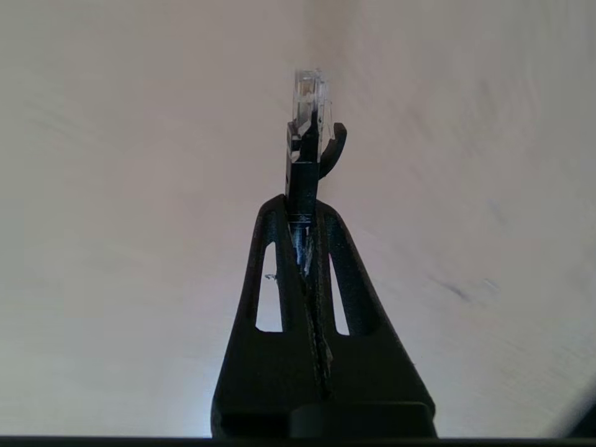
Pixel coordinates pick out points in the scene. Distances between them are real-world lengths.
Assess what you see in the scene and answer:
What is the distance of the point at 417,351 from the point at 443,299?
31mm

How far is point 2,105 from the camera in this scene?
178mm

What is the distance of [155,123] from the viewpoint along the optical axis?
0.174 meters

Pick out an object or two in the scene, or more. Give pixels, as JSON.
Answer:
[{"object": "ethernet cable", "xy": [307, 142]}]

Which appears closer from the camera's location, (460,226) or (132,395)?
(460,226)

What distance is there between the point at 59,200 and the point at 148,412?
14.1 cm

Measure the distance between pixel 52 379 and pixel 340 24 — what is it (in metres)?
0.260

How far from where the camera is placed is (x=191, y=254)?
0.197 metres

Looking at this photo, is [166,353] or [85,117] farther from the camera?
[166,353]

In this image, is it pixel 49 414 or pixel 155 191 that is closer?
pixel 155 191

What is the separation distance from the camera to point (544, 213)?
6.69 inches

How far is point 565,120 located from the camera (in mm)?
157

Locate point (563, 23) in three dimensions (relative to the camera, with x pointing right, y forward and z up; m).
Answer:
(0.089, 0.146, 0.068)

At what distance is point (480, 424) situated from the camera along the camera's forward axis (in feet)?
0.700

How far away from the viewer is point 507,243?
0.176 meters

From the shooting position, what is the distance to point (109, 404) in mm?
246

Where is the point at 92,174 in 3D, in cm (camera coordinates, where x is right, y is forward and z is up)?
(-9.9, 18.7, 2.4)

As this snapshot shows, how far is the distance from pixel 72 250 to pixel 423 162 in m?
0.177
